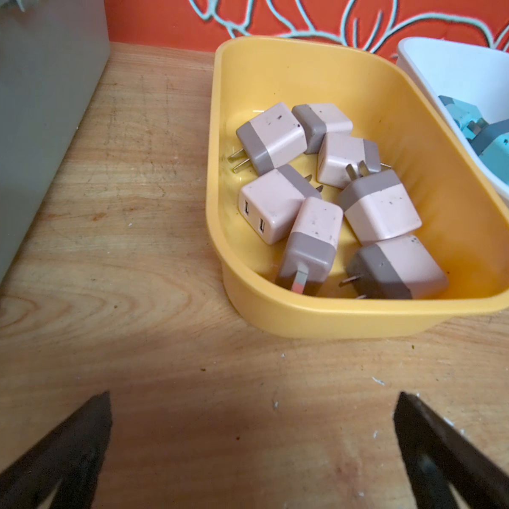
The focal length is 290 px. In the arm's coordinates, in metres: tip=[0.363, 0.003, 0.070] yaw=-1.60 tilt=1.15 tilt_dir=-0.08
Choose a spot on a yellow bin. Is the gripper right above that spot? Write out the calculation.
Yellow bin: pixel (367, 311)
Going straight down, the gripper lands at: (237, 433)
Offset right in the picture ≈ 0.045 m
Offset up in the picture ≈ 0.031 m
Picture right, in the arm's axes = (cos(yaw), sin(yaw)) = (cos(-1.60), sin(-1.60)) = (-0.029, -1.000)
Picture up, in the arm's axes = (-sin(yaw), cos(yaw)) = (1.000, -0.029)
Move = offset right × picture right + offset up × picture up = 0.045 × (-0.029, -1.000) + 0.031 × (1.000, -0.029) = (0.030, -0.046) m
Goal = tip + move = (0.363, 0.003) + (0.030, -0.046) = (0.393, -0.043) m
Length of the move = √(0.030² + (-0.046)²) = 0.055 m
Lined up (within 0.02 m)? 0.055 ≥ 0.02, so no
